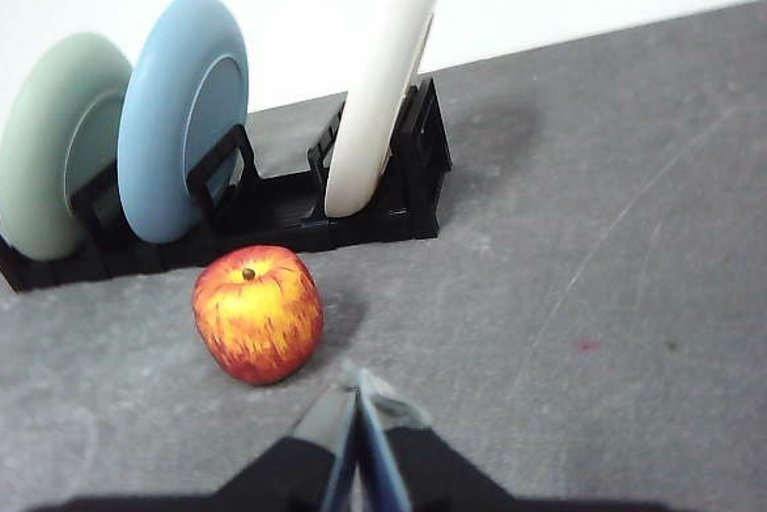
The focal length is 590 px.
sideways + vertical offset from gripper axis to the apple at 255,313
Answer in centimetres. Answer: The alignment correction needed for the apple at 255,313 in the gripper frame is 5.3 centimetres left and 6.0 centimetres down.
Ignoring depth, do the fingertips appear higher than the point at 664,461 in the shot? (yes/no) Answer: Yes.
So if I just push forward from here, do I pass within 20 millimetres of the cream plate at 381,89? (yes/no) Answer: no
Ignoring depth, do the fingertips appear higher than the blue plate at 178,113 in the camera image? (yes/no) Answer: No.
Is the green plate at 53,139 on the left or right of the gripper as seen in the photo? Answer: Left, judging by the image.
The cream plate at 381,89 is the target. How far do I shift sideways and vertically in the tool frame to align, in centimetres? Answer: The gripper should go 1.4 centimetres right and 4.6 centimetres up.
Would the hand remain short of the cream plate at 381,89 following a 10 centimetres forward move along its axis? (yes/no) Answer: yes
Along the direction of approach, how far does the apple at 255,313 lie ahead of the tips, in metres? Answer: 0.161 metres forward.
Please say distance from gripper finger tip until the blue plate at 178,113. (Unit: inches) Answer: Something like 12.7 inches.
